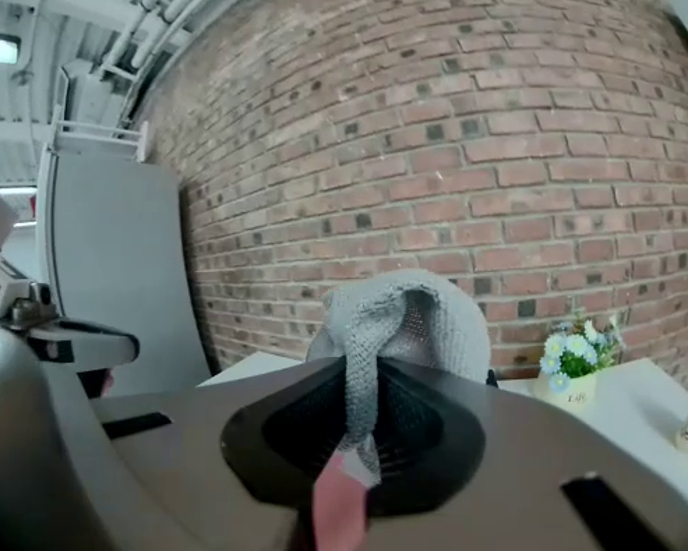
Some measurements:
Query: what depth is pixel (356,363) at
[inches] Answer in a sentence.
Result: Pixel (356,363) sits about 3.7 in away.
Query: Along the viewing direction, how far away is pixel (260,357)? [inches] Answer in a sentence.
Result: The depth is 27.6 in.
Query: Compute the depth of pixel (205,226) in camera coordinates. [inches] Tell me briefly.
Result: Roughly 30.3 in from the viewpoint.
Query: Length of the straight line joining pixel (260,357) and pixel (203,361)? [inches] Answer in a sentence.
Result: It's about 14.4 in.
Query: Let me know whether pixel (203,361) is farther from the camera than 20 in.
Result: yes
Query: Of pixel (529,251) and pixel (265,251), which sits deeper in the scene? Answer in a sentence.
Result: Pixel (265,251) is farther.
